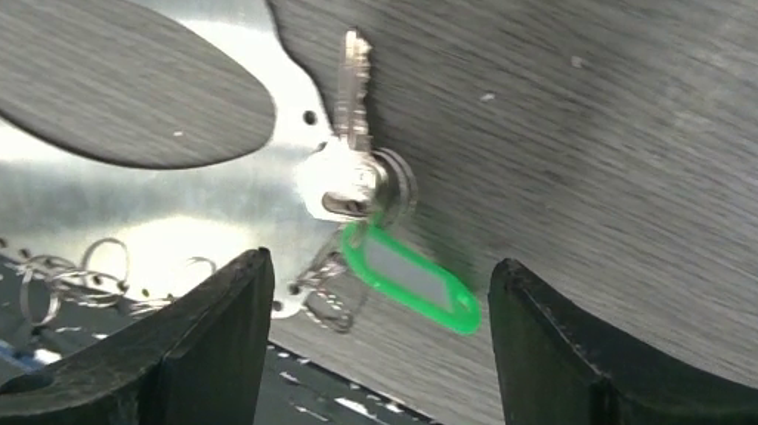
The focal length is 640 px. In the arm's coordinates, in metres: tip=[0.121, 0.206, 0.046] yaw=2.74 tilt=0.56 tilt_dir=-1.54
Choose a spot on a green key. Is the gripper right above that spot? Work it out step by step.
Green key: pixel (408, 282)
Spot straight below the gripper: (412, 213)
Error right in the picture ≈ 0.000 m
Error up in the picture ≈ -0.023 m
Picture right, in the arm's axes = (cos(yaw), sin(yaw)) = (cos(2.74), sin(2.74)) = (-0.920, 0.391)
Picture up, in the arm's axes = (-sin(yaw), cos(yaw)) = (-0.391, -0.920)
Move = error right * picture right + error up * picture up = 0.000 * (-0.920, 0.391) + (-0.023) * (-0.391, -0.920) = (0.009, 0.021) m
Goal = tip + move = (0.121, 0.206) + (0.009, 0.021) = (0.130, 0.227) m
Length of the move = sqrt(0.009^2 + 0.021^2) = 0.023 m
Lined up (within 0.02 m)? 0.023 >= 0.02, so no
